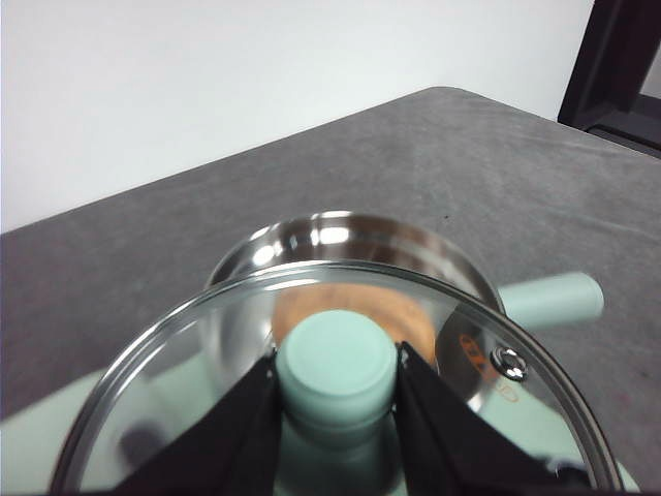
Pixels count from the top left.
Question: Let me know the depth of pixel column 320, row 181. (in cm) Leave out the unit.
Answer: 61.8

Question: Which is more close to camera, pixel column 571, row 430 or pixel column 185, row 73?
Answer: pixel column 571, row 430

Question: Looking at this photo, what's the depth of pixel column 428, row 183 (cm)? Leave out the unit.
Answer: 62.5

Question: In this picture, how far from the camera is pixel column 521, row 371 (cm)? Leave out the unit.
Answer: 15.2

Question: how far apart pixel column 556, row 229 and pixel column 16, row 399
(in cm) Leave out the unit.
Answer: 55.0

Question: What distance is pixel column 556, row 229 from the camera at (cm)? Leave out the unit.
Answer: 55.1

Question: In this picture, how far from the camera is pixel column 16, row 399 (cm)? Leave out the unit.
Answer: 34.9

Question: Pixel column 320, row 181 is how far from pixel column 428, row 183 (cm)? Leave out the unit.
Answer: 14.3

